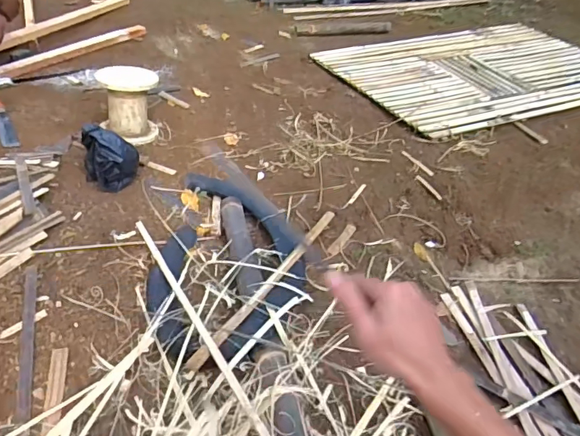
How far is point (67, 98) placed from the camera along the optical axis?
1.78 m

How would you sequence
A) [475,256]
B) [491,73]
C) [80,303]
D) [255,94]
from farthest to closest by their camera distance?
[491,73], [255,94], [475,256], [80,303]

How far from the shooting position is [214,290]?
1077 mm

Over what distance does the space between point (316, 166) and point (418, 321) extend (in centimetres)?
118.9

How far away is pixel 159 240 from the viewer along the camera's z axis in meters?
1.17

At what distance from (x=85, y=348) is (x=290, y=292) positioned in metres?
0.43

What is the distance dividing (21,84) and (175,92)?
1.925 ft

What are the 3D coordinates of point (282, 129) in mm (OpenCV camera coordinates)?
(-30, -328, 1784)

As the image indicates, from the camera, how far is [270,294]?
1041 mm

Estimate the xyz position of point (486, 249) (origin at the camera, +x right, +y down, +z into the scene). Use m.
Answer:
(0.549, 0.087, 1.390)

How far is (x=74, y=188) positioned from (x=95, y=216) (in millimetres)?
133

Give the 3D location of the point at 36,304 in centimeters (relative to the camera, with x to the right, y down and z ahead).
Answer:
(-50.9, 17.3, 94.6)

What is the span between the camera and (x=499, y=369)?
105.6cm

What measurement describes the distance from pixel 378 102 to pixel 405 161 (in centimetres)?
48.6

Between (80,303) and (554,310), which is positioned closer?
(80,303)

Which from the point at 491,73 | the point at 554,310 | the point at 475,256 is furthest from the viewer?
the point at 491,73

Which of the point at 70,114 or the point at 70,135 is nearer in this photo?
the point at 70,135

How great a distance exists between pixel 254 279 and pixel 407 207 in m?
0.61

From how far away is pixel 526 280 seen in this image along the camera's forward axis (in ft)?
4.29

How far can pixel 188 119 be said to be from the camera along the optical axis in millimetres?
1782

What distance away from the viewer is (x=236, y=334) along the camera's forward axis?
930 mm

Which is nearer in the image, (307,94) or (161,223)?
(161,223)

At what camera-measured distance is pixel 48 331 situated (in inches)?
36.49
